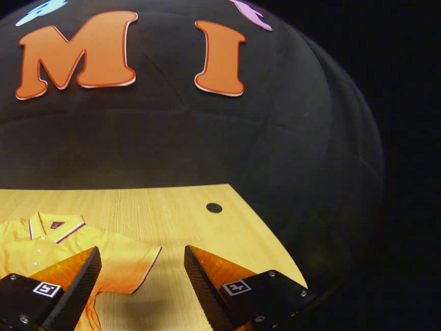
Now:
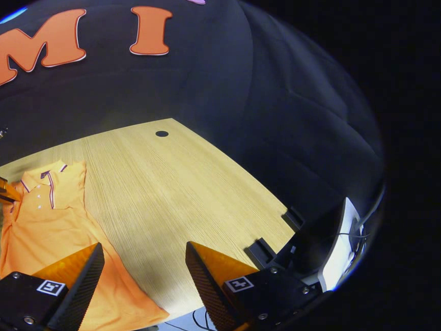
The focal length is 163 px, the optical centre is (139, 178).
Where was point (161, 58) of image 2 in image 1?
[232, 100]
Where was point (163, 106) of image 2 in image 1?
[223, 169]
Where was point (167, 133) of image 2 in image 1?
[220, 208]
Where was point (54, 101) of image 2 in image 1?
[89, 136]
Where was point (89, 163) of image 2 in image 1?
[112, 229]
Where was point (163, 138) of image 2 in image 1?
[214, 216]
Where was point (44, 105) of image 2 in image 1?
[76, 138]
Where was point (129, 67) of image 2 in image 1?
[190, 107]
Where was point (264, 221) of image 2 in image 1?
out of view
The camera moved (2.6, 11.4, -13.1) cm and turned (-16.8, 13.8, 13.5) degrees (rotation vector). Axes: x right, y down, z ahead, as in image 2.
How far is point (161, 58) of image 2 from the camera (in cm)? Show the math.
Match in image 1: (232, 100)
Lens distortion: too large to triangulate
Depth: about 44.6 cm
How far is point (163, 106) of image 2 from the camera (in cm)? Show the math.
Match in image 1: (223, 169)
Lens distortion: too large to triangulate
Depth: about 66.8 cm
